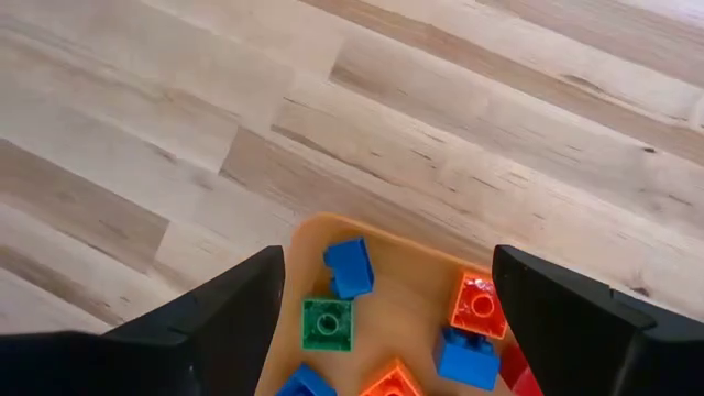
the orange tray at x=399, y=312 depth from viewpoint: 23.9 cm
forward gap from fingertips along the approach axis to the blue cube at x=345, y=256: 9.0 cm
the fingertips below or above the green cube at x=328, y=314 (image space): above
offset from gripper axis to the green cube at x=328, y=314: 3.0 cm left, 8.9 cm down
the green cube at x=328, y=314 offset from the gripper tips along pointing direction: 8.7 cm
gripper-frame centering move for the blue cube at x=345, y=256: 1.8 cm left, 5.0 cm down
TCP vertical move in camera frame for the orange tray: down
